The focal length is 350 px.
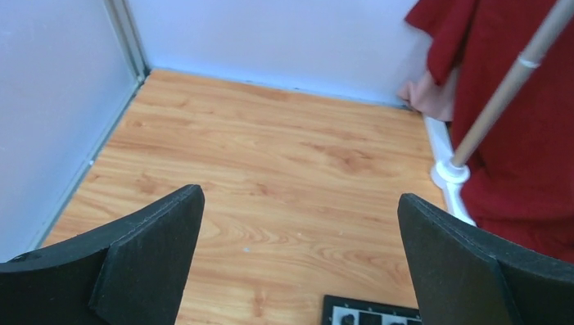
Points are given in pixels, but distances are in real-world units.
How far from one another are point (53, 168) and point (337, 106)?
1.660 feet

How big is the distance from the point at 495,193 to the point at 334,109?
324 mm

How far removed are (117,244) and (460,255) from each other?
3.36 inches

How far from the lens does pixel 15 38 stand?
0.462 meters

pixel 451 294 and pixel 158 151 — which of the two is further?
pixel 158 151

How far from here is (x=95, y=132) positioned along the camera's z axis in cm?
64.8

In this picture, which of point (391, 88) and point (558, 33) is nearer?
point (558, 33)

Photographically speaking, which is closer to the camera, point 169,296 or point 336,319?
point 169,296

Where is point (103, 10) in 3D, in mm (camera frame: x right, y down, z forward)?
(-320, -266, 619)

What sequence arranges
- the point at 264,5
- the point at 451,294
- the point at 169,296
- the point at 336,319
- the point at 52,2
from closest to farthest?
the point at 451,294 < the point at 169,296 < the point at 336,319 < the point at 52,2 < the point at 264,5

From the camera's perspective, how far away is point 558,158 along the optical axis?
0.432m

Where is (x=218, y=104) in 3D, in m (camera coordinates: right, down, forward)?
(-0.134, -0.114, 0.695)

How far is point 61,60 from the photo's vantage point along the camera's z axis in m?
0.546

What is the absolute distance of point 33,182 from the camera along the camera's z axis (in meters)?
0.535

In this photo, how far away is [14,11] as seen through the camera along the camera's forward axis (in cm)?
45.3

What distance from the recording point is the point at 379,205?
576 millimetres

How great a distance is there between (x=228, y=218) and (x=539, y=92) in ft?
1.535

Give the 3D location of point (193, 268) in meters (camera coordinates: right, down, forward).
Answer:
(-0.131, 0.149, 0.505)

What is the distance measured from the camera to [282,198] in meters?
0.577

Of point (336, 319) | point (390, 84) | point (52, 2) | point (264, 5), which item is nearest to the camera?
point (336, 319)

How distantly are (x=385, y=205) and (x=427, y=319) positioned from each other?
18.78 inches

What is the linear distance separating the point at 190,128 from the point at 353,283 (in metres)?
0.391

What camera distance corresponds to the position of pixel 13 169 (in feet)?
1.623
